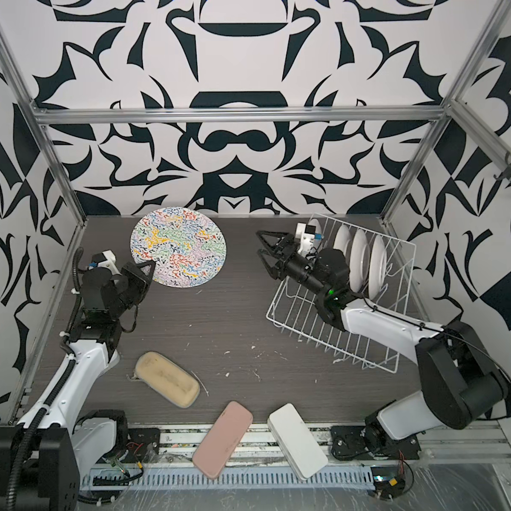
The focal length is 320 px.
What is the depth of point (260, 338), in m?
0.928
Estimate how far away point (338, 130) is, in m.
1.022
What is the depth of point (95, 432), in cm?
58.2
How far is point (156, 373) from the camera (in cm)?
82.4
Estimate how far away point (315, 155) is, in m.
1.102
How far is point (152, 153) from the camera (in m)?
1.089
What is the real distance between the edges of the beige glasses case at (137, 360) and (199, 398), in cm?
18.7
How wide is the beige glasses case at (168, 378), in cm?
8.2
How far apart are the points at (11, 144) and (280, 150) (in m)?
0.799
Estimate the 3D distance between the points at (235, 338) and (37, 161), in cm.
81.9
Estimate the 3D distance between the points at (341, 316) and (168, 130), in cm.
75.3
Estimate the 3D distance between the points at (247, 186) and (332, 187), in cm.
32.5
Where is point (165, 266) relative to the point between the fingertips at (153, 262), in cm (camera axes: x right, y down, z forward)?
3.1, 1.2, 0.3
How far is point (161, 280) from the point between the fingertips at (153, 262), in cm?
5.6
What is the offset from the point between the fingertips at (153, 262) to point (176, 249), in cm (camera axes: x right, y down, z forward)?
5.2, -3.3, 3.8
